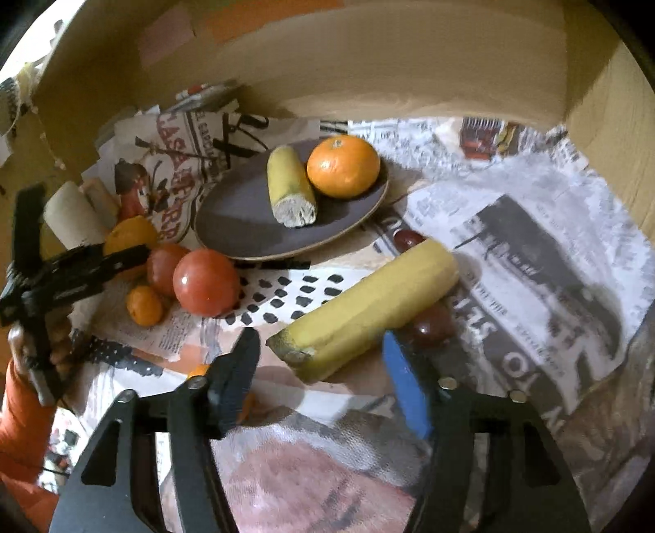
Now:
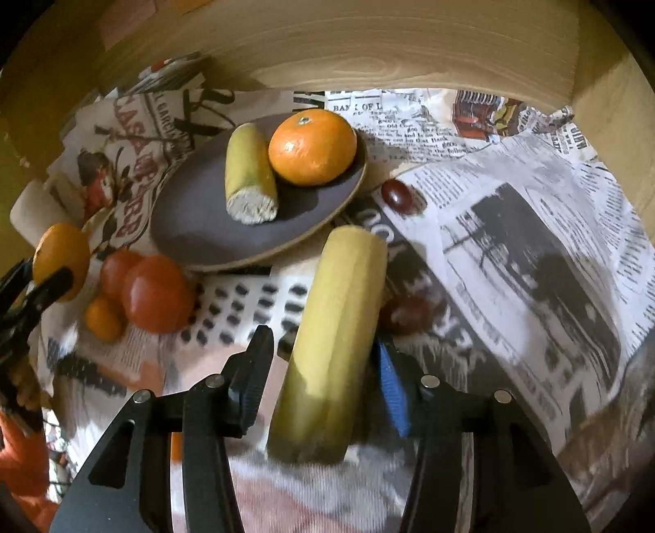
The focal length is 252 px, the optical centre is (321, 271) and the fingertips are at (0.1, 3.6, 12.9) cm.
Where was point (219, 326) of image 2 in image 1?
[263, 310]
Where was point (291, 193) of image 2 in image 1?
[326, 203]
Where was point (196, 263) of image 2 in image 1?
[242, 257]
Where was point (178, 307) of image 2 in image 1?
[225, 294]
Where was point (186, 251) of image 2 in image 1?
[232, 248]
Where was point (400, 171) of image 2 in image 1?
[415, 187]
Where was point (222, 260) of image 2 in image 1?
[267, 254]
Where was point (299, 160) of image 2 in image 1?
[335, 175]
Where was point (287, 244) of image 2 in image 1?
[325, 241]
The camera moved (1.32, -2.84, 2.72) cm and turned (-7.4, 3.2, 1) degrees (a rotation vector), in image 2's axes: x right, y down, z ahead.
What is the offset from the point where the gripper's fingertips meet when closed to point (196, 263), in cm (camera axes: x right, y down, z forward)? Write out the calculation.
Same point in image 1: (242, 257)
Lens distortion: small
With the camera's turn undone = (242, 257) rotated by (7.4, -3.2, -1) degrees = (224, 225)
Shift in y = 225 − 263 = -38 px
Pixels from centre = 225 − 271 = -46 px
Depth = (focal length × move down − pixels from centre × move ahead) / shift = (252 × (-2.84) − (-46) × 2.72) / (-38) = (-715.68 − (-125.12)) / (-38) = -590.56 / (-38) = 15.5 cm
Right of the camera ≈ -8.3 cm
Down from the camera ≈ -0.5 cm
From the fingertips = (right, down, depth) − fingertips = (-8.3, -0.5, 15.5) − (0.1, 3.6, 12.9) = (-8.4, -4.1, 2.6) cm
Would closing now pinch that exact spot? no
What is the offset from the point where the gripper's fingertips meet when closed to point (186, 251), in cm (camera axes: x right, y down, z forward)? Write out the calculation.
Same point in image 1: (232, 248)
Lens distortion: noticeable, but triangulation still works here
With the camera's turn undone = (232, 248) rotated by (7.4, -3.2, -1) degrees = (213, 215)
Shift in y = 215 − 251 = -36 px
Pixels from centre = 215 − 271 = -56 px
Depth = (focal length × move down − pixels from centre × move ahead) / shift = (252 × (-2.84) − (-56) × 2.72) / (-36) = (-715.68 − (-152.32)) / (-36) = -563.36 / (-36) = 15.6 cm
Right of the camera ≈ -9.3 cm
Down from the camera ≈ -1.3 cm
From the fingertips = (right, down, depth) − fingertips = (-9.3, -1.3, 15.6) − (0.1, 3.6, 12.9) = (-9.4, -4.9, 2.7) cm
Would closing now pinch that exact spot? no
